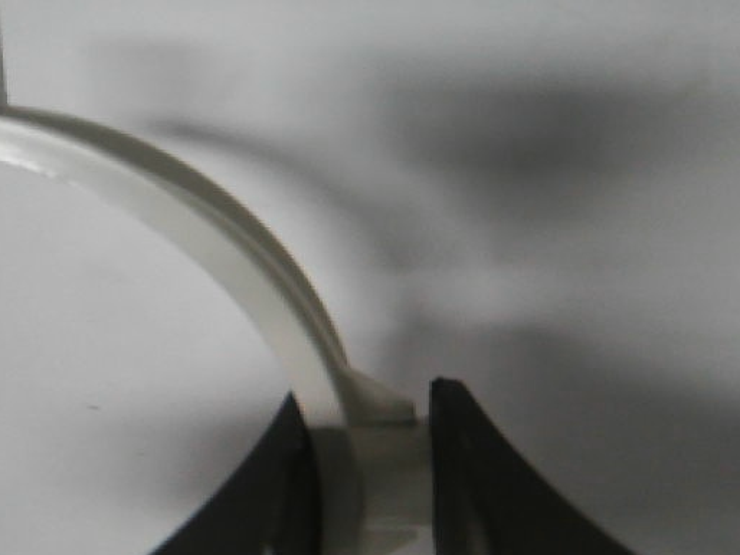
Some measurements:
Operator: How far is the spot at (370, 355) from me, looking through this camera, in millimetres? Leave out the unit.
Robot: 157
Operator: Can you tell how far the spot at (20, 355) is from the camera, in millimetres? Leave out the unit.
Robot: 158
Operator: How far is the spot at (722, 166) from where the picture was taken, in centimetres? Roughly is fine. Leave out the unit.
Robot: 15
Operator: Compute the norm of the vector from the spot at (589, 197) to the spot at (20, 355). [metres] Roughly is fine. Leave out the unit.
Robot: 0.13
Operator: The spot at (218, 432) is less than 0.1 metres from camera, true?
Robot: no
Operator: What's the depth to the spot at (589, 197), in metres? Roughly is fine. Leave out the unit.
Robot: 0.15
